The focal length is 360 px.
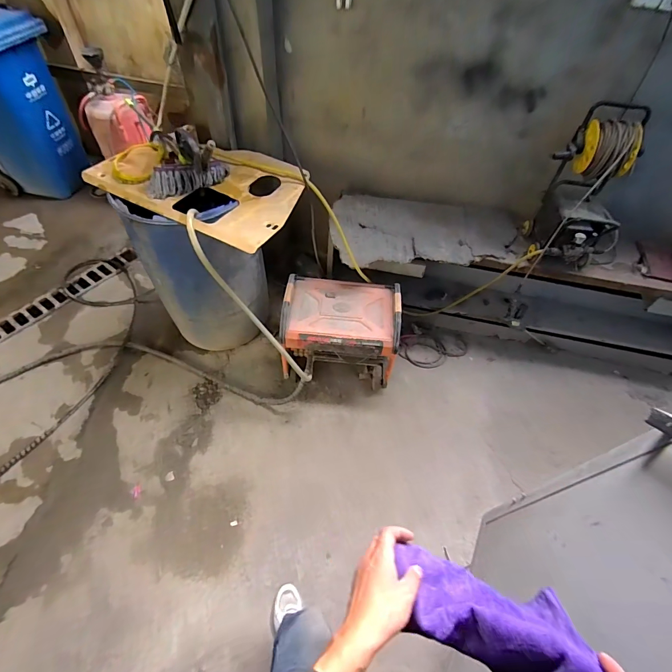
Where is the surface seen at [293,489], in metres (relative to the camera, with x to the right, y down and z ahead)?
(-0.189, 0.685, 1.584)

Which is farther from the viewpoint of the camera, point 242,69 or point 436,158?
point 436,158

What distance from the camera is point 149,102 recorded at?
221.2cm

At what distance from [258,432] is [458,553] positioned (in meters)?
1.014

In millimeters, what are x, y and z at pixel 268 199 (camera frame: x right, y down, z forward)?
(-269, -548, 1427)

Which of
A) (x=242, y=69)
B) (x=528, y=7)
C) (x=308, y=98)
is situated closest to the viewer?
(x=528, y=7)

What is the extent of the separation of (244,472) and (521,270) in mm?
1567

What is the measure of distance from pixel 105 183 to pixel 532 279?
1.898 meters

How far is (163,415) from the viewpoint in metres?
1.803

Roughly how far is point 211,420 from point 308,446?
1.705 ft

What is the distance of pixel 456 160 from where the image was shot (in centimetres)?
169.6

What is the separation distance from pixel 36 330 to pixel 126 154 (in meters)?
1.222

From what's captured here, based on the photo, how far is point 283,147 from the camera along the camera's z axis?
1700 millimetres

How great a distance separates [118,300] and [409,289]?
175.4 centimetres

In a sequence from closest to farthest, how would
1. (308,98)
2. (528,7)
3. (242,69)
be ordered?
(528,7) → (242,69) → (308,98)

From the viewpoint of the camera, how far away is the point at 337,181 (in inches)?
74.42

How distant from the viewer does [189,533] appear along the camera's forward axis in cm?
149.0

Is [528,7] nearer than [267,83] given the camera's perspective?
Yes

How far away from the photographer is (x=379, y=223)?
170.5 centimetres

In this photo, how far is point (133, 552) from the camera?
1.439 metres

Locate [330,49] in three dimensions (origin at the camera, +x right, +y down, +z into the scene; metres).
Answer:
(-0.023, -1.204, 1.497)

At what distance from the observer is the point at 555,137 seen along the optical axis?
1.495m

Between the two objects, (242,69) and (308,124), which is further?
(308,124)
